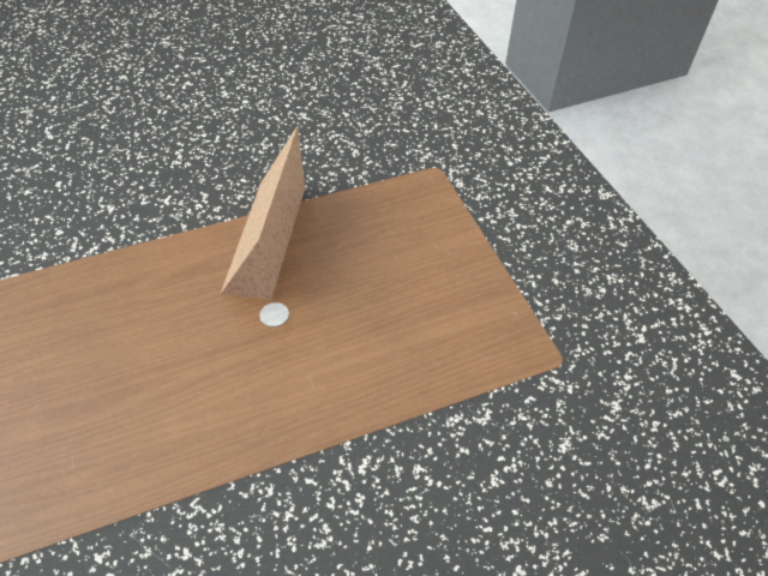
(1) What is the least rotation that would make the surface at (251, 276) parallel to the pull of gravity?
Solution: 0 degrees.
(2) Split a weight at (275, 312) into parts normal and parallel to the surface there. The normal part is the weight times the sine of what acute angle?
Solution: 90 degrees.
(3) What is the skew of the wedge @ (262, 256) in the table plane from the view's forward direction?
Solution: 7 degrees.
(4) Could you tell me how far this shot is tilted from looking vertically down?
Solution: 38 degrees.
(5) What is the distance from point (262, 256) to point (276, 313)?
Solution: 0.050 metres.
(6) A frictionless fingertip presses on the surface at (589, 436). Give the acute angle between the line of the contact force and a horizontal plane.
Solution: 90 degrees.
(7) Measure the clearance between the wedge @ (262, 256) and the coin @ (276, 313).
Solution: 0.004 metres.
